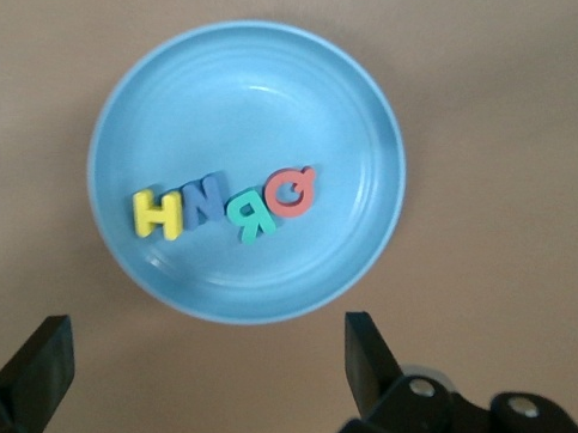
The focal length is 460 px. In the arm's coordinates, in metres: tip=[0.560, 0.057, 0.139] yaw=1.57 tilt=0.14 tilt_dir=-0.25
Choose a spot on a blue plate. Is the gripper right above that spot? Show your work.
Blue plate: pixel (244, 101)
Going straight down, the gripper lands at: (229, 184)
Error right in the picture ≈ 0.011 m
Error up in the picture ≈ 0.056 m
Picture right, in the arm's axes = (cos(yaw), sin(yaw)) = (cos(1.57), sin(1.57)) = (0.001, 1.000)
Picture up, in the arm's axes = (-sin(yaw), cos(yaw)) = (-1.000, 0.001)
Move = error right × picture right + error up × picture up = 0.011 × (0.001, 1.000) + 0.056 × (-1.000, 0.001) = (-0.056, 0.011) m
New position = tip + move = (0.560, 0.057) + (-0.056, 0.011) = (0.504, 0.068) m
Length of the move = √((-0.056)² + 0.011²) = 0.057 m
Lined up (within 0.02 m)? 0.057 ≥ 0.02, so no
